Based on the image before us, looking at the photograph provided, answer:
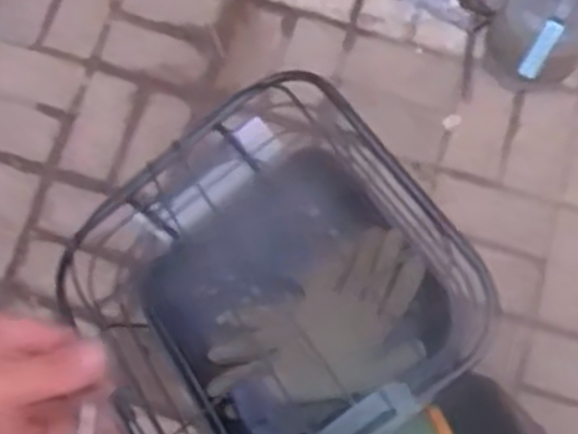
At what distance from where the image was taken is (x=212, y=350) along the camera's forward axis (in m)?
0.875

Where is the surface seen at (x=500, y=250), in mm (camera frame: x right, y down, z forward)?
(328, 53, 1441)

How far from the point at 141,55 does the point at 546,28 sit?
0.641 metres

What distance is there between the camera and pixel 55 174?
4.708ft

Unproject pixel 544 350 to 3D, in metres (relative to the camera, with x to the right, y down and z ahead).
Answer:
(0.383, 0.202, 1.397)

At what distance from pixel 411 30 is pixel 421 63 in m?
0.060

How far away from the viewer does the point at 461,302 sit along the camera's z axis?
0.758 m

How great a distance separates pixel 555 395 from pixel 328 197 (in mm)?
655

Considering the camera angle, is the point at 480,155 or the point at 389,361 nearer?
the point at 389,361

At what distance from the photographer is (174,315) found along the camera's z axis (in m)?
0.912

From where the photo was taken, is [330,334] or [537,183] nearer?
[330,334]

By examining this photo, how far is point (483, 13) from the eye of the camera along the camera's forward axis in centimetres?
152.4

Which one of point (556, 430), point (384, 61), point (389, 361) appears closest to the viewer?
point (389, 361)

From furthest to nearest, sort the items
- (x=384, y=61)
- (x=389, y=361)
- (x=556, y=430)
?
(x=384, y=61) → (x=556, y=430) → (x=389, y=361)

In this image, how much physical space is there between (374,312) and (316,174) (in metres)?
0.168

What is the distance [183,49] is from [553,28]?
0.589m

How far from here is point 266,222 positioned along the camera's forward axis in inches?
36.41

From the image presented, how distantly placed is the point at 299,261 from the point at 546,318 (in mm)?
653

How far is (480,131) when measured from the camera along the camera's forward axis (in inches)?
58.53

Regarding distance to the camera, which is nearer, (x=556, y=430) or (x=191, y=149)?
(x=191, y=149)

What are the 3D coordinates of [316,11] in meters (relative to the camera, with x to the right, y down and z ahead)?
(0.046, -0.346, 1.533)

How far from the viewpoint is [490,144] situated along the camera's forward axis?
147.7 centimetres

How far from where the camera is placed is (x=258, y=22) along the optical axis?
152.3 cm
